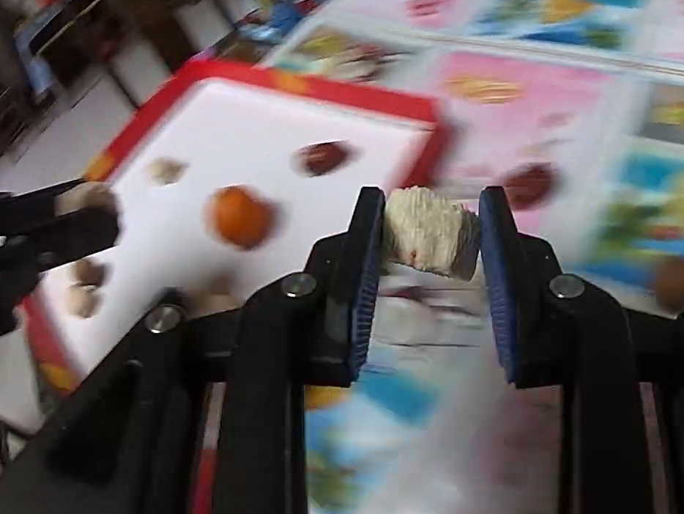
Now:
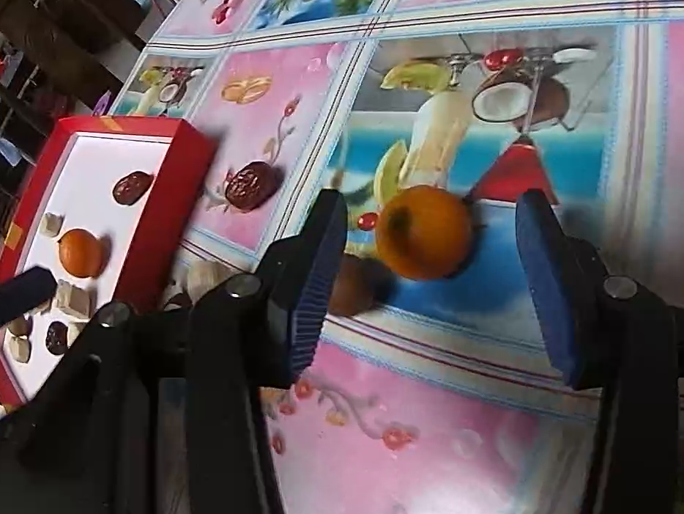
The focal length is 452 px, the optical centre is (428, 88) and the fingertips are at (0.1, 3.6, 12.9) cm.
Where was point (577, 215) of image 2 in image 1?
out of view
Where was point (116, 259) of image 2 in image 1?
[296, 230]
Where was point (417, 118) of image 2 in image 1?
out of view
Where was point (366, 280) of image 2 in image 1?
[673, 280]
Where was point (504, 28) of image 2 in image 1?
out of view
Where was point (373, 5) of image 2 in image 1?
[627, 47]
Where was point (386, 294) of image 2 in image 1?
out of view
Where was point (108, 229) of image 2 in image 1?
[277, 194]
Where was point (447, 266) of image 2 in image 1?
out of view
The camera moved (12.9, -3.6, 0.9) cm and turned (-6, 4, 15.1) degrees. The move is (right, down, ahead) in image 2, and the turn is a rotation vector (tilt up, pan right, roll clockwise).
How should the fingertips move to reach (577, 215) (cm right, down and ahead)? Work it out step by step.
Match in image 1: out of view, so can't triangulate
Estimated depth ≈ 13.9 cm
Right of the camera ≈ 4.9 cm
Down from the camera ≈ 4.2 cm
Offset = (right, down, depth) - fingertips = (4.9, 4.2, 13.9) - (0.1, 3.6, 12.9) = (4.8, 0.6, 1.0) cm
Between the fingers? maybe
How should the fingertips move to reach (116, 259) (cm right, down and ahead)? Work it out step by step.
Match in image 1: (296, 230)
Lens distortion: too large to triangulate
Estimated depth ≈ 22.5 cm
Right of the camera ≈ -20.1 cm
Down from the camera ≈ 11.0 cm
Offset = (right, down, depth) - fingertips = (-20.1, 11.0, 22.5) - (0.1, 3.6, 12.9) = (-20.2, 7.4, 9.6) cm
Between the fingers? no
